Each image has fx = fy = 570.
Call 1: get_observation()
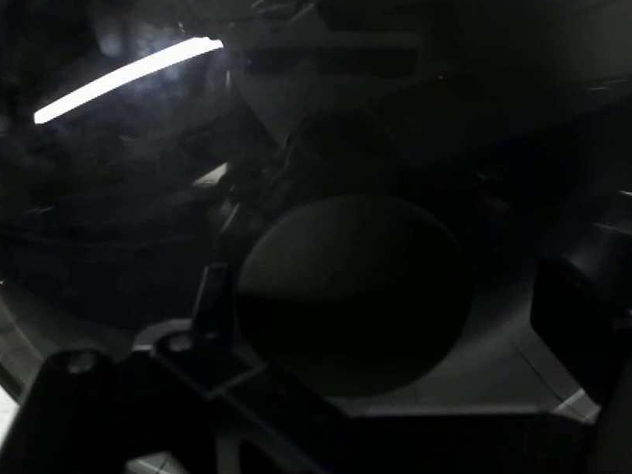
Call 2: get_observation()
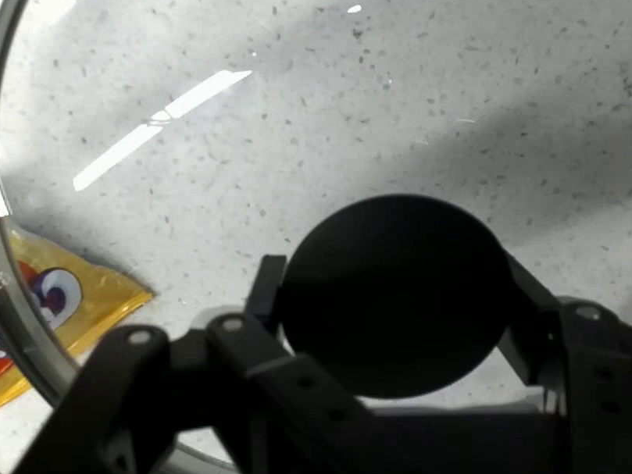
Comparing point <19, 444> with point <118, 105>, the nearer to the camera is point <118, 105>.
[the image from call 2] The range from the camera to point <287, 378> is 3.7 inches.
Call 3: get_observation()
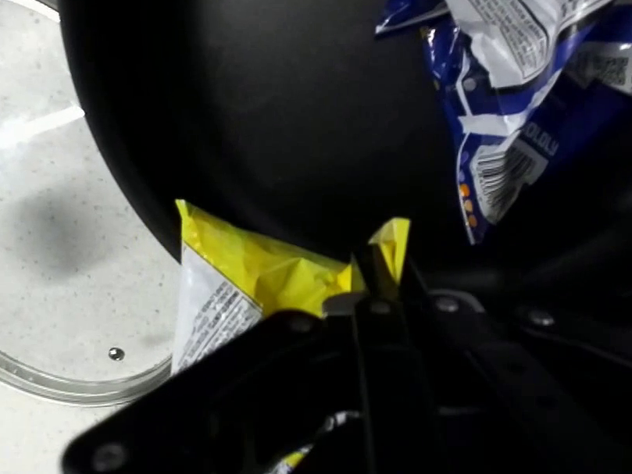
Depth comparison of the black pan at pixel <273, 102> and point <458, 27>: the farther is the black pan at pixel <273, 102>.
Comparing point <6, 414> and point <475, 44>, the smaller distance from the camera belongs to point <475, 44>.
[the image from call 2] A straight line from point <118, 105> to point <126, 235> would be 2.3 inches long.
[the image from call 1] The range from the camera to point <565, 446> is 3.5 inches.
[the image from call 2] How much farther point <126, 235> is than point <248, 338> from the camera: 5.2 inches.
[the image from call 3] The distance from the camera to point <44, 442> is 17.5 inches.
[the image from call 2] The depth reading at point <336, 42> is 8.3 inches.
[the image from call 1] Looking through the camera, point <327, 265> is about 5.6 inches away.
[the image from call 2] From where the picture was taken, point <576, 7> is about 8.2 inches away.
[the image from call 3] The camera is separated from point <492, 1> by 7.6 inches.
